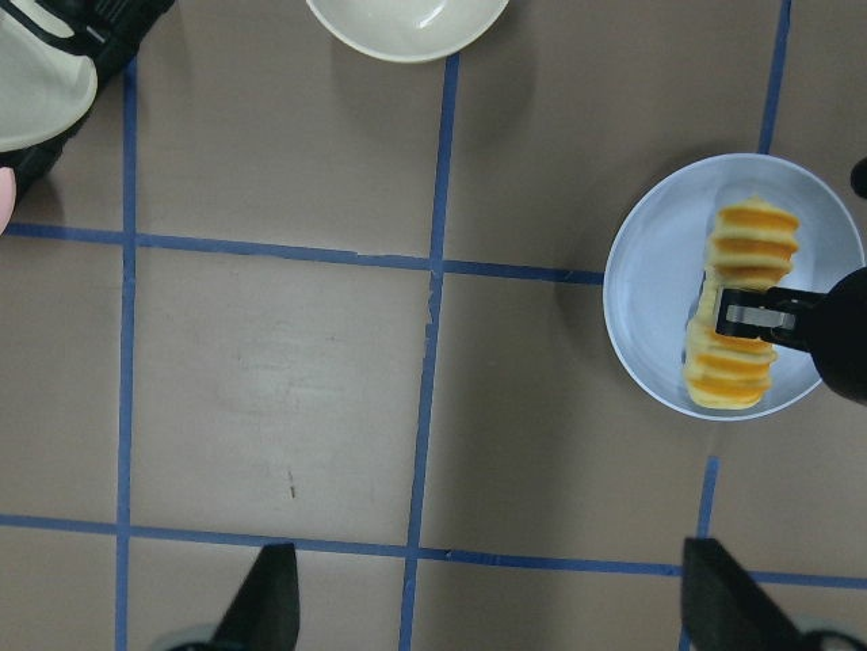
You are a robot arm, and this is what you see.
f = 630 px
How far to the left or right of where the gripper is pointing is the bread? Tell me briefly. Something like 20.7 centimeters to the right.
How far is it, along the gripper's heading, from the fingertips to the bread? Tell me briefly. 29.7 centimeters in the pointing direction.
